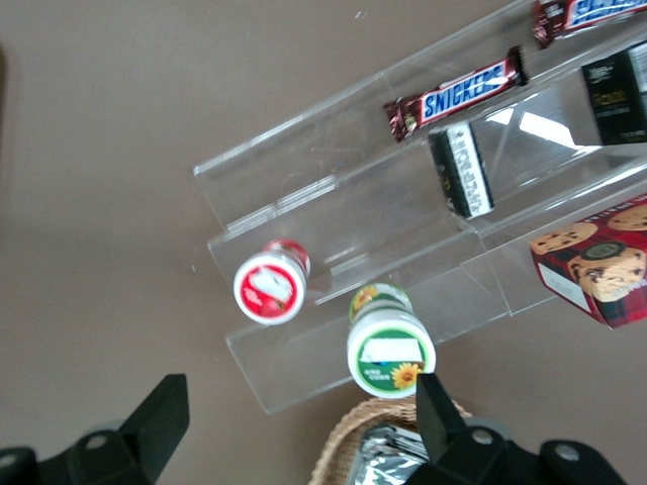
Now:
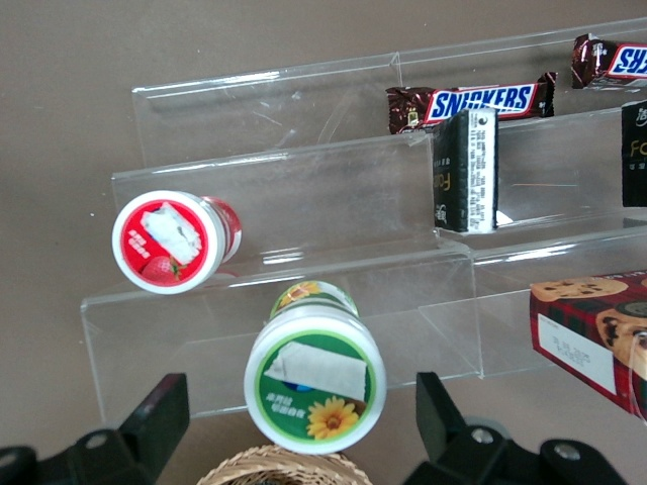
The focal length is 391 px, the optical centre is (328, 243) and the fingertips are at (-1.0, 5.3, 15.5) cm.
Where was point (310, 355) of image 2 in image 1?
[382, 344]
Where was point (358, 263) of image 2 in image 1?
[398, 262]
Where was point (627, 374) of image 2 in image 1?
[591, 299]
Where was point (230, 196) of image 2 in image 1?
[292, 233]
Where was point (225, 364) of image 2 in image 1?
[330, 354]
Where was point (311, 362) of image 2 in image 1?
[384, 347]
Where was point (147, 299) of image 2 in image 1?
[268, 328]
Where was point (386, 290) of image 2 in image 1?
[424, 275]
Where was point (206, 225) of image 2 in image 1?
[291, 273]
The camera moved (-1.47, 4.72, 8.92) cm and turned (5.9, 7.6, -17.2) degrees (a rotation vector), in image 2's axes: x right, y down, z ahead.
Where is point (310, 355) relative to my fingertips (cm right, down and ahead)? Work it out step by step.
In image 1: (382, 344)
Lens distortion: small, but there's too little parallax to triangulate reliably
Depth ≈ 14.3 cm
Right of the camera = (x - centre x) × depth / focal length = (310 - 328) × 14.3 / 391 = -0.7 cm
Down from the camera = (y - centre y) × depth / focal length = (355 - 243) × 14.3 / 391 = 4.1 cm
From the fingertips = (right, down, depth) - fingertips = (-0.7, 4.1, 14.3) - (-1.0, 5.3, 15.5) = (0.3, -1.2, -1.2) cm
Between the fingers? maybe
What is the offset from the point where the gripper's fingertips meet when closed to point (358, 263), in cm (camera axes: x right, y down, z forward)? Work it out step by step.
In image 1: (398, 262)
Lens distortion: small
With the camera's turn undone = (398, 262) rotated by (-5.9, -7.6, 17.2) degrees = (332, 314)
Shift in y = 314 - 263 = 51 px
Pixels from centre = 314 - 243 = 71 px
Depth = (focal length × move down - pixels from centre × move ahead) / shift = (391 × 4.72 - 71 × 8.92) / 51 = (1845.52 - 633.32) / 51 = 1212.2 / 51 = 23.8 cm
Right of the camera = (x - centre x) × depth / focal length = (358 - 328) × 23.8 / 391 = 1.8 cm
Down from the camera = (y - centre y) × depth / focal length = (263 - 243) × 23.8 / 391 = 1.2 cm
From the fingertips = (right, down, depth) - fingertips = (1.8, 1.2, 23.8) - (-1.0, 5.3, 15.5) = (2.8, -4.1, 8.3) cm
Between the fingers? no
